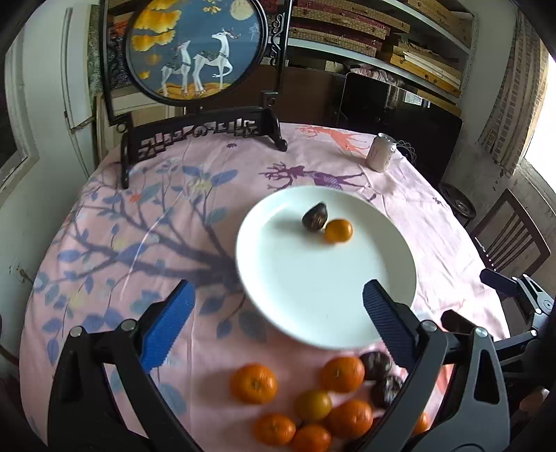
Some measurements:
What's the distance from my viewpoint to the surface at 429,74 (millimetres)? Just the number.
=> 838
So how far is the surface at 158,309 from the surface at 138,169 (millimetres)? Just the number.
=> 432
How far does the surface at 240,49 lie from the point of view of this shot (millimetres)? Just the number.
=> 343
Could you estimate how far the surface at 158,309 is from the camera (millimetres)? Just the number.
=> 78
